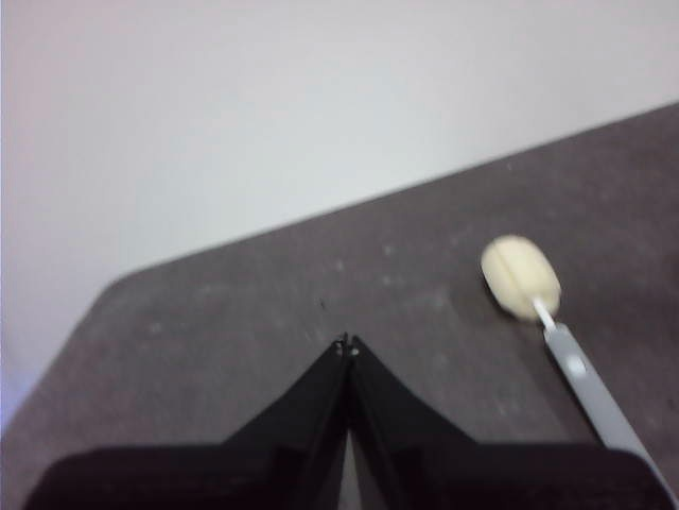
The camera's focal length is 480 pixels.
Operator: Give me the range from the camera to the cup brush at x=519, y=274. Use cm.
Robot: 40.3
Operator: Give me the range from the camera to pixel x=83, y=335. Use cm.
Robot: 63.2
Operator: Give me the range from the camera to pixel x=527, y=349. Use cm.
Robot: 38.6
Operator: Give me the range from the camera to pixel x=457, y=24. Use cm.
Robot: 68.2
